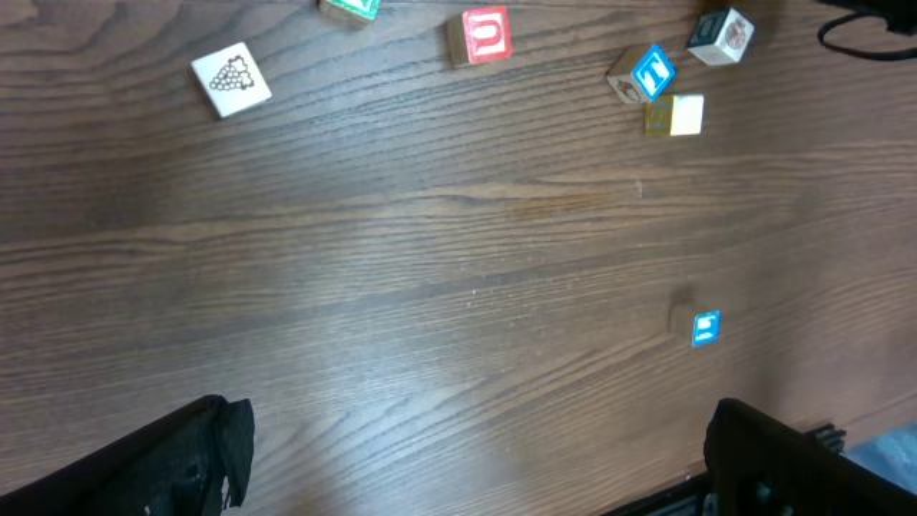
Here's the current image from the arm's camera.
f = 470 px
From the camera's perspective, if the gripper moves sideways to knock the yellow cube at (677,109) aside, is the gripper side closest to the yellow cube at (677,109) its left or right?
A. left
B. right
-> B
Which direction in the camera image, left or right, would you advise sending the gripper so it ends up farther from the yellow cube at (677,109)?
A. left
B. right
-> A
